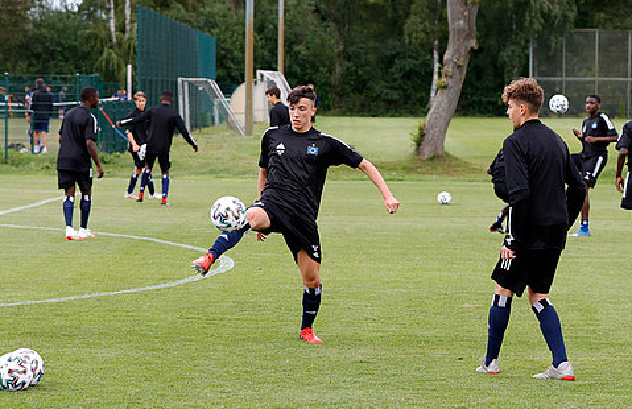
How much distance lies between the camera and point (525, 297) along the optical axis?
10.3 metres

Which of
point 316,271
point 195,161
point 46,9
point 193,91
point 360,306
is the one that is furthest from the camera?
point 46,9

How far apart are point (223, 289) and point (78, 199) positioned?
10.6 meters

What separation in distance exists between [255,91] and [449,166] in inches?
993

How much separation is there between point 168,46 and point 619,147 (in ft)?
95.0

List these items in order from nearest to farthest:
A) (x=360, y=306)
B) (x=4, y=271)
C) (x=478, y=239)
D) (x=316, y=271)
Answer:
(x=316, y=271) → (x=360, y=306) → (x=4, y=271) → (x=478, y=239)

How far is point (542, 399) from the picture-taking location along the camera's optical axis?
6.32 m

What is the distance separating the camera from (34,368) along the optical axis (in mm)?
6462

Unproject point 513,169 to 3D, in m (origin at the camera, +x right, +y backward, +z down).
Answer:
(1.29, -6.55, -0.23)

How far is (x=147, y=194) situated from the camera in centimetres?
2219

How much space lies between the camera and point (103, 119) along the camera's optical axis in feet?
101

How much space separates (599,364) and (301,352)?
2215 millimetres

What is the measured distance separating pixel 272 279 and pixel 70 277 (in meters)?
2.26

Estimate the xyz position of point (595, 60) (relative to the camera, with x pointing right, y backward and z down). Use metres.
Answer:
(17.63, -63.24, -9.11)

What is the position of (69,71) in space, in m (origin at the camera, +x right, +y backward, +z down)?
(-17.18, -70.33, -9.24)

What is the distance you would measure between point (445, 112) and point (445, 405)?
24098mm

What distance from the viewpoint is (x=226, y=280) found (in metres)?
11.3

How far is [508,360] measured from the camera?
749 centimetres

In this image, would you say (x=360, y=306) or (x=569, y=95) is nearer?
(x=360, y=306)

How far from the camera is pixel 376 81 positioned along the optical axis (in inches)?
2867

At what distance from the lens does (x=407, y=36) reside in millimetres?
67648

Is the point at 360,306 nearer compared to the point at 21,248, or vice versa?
the point at 360,306

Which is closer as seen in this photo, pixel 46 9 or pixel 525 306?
pixel 525 306
